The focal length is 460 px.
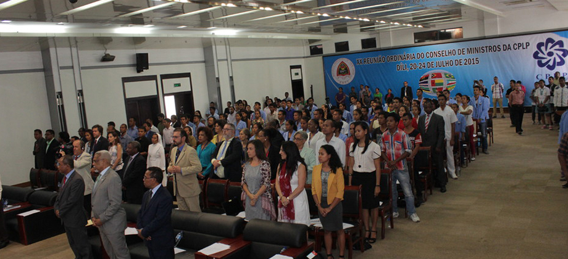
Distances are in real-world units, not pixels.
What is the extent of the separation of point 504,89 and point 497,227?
12.2 m

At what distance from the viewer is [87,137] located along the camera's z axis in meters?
9.30

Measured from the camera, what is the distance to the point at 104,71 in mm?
12664

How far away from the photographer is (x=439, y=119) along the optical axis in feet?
24.9

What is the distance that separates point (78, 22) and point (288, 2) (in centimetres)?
399

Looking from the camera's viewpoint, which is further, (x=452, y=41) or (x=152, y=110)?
(x=452, y=41)

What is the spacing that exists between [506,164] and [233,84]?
31.7 feet

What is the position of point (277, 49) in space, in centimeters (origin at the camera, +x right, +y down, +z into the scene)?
(-27, -334, 1908)

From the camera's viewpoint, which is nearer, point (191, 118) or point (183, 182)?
point (183, 182)

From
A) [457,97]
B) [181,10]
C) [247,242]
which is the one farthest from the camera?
[457,97]

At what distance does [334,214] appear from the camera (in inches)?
187

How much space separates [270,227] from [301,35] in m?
12.0

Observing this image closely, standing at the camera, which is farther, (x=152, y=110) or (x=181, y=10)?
(x=152, y=110)

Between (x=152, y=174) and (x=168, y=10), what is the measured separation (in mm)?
4212

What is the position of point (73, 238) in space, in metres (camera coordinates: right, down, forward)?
(-2.50, 1.30, 5.41)

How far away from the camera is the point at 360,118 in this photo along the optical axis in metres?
9.12

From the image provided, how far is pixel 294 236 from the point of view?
14.2 feet

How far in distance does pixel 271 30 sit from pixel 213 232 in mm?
9016

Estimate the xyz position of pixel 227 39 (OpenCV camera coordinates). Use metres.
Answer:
(-1.78, -2.83, 14.38)

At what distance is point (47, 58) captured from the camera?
11.2 metres

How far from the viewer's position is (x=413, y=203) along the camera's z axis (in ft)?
20.5

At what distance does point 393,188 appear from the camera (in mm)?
6258

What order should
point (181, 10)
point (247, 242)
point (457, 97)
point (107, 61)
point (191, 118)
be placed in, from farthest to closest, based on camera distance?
point (191, 118) > point (107, 61) > point (457, 97) > point (181, 10) > point (247, 242)
